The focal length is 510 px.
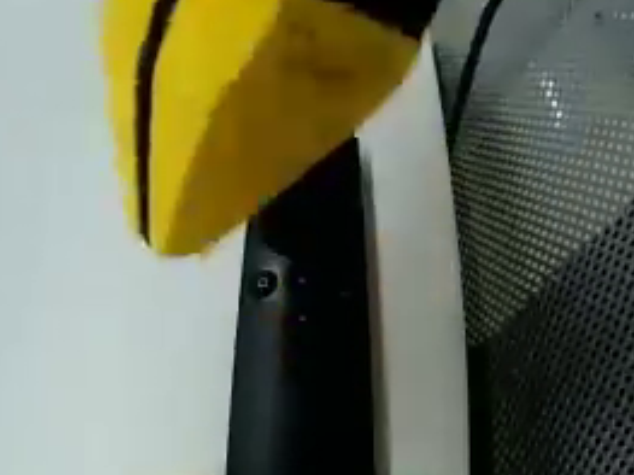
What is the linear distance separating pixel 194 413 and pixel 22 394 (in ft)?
0.193

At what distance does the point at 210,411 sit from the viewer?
14.0 centimetres

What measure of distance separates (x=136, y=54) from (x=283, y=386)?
0.301ft

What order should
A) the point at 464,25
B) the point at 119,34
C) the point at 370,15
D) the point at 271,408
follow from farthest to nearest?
the point at 464,25
the point at 271,408
the point at 119,34
the point at 370,15

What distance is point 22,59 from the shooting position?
240mm

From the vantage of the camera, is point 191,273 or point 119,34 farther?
point 191,273

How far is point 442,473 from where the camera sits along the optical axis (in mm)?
129

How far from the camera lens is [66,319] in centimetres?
15.5

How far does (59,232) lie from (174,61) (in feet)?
0.456

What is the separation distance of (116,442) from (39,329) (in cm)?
4.9

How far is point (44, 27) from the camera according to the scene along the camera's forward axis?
258 millimetres

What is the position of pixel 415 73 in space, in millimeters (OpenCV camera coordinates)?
(46, -76, 226)

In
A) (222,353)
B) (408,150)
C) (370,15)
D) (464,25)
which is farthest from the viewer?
(464,25)

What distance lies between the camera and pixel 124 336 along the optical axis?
152 mm

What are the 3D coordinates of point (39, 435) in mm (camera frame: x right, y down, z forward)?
(-85, 61, 132)

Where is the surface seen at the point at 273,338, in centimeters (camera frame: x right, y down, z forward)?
(-1.2, 2.8, 13.7)

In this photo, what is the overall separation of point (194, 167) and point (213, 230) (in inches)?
0.52

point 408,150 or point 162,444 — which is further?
point 408,150

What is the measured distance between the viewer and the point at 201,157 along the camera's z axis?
62mm

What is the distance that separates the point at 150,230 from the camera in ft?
0.257

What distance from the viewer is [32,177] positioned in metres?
0.189

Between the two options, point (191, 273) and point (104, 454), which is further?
point (191, 273)

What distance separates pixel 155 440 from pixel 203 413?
17 mm
